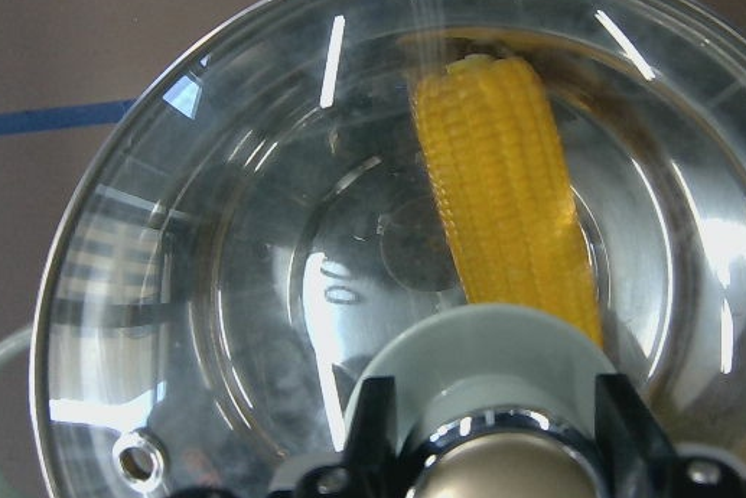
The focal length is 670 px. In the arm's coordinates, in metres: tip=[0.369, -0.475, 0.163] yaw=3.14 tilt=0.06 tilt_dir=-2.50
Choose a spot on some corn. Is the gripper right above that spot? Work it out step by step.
Corn: at (485, 120)
Where the gripper would land: (495, 410)
Error right in the picture ≈ 0.005 m
Error up in the picture ≈ 0.070 m
Picture right, in the arm's axes = (cos(yaw), sin(yaw)) = (cos(3.14), sin(3.14)) = (-1.000, 0.002)
Picture up, in the arm's axes = (-sin(yaw), cos(yaw)) = (-0.002, -1.000)
Move = error right × picture right + error up × picture up = 0.005 × (-1.000, 0.002) + 0.070 × (-0.002, -1.000) = (-0.005, -0.070) m
Goal = tip + move = (0.369, -0.475) + (-0.005, -0.070) = (0.364, -0.545) m
Distance to move = √((-0.005)² + (-0.070)²) = 0.070 m
Lined up (within 0.02 m)? 0.070 ≥ 0.02, so no
